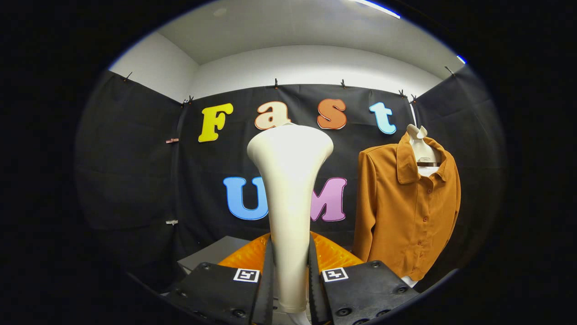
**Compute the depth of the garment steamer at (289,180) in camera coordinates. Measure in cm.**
11.6

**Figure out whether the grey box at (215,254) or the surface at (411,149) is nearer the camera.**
surface at (411,149)

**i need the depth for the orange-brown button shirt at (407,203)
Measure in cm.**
29.5

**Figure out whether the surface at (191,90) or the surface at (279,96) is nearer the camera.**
surface at (279,96)

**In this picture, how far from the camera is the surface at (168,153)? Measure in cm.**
90.5

